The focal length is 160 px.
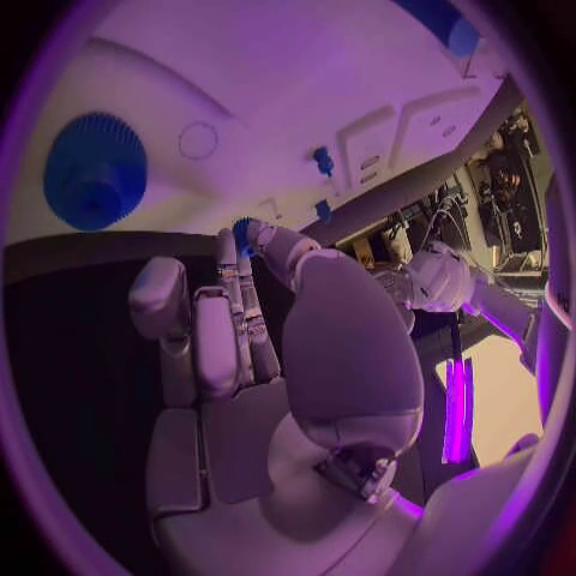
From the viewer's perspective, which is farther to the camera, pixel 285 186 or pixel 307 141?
pixel 285 186

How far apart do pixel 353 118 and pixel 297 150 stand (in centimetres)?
5.1

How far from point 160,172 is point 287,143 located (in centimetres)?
9.1

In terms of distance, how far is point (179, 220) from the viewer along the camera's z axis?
126 millimetres

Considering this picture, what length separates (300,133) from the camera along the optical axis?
0.098m

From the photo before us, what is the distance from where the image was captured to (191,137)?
2.67 inches

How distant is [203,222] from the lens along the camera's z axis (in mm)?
149

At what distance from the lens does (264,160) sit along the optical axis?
0.112 m

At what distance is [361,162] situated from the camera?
0.480ft

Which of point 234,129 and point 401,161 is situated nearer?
point 234,129

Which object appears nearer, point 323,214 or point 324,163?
point 324,163

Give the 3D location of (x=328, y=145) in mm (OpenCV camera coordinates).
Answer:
(40, -100, 119)

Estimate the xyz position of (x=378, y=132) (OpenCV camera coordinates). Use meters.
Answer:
(0.085, -0.111, 0.105)

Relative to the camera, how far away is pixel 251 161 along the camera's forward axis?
10.8 centimetres

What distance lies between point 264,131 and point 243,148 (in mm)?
17

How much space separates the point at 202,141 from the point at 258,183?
67 millimetres

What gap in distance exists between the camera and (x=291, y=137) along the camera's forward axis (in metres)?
0.099

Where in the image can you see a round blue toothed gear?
(95,172)
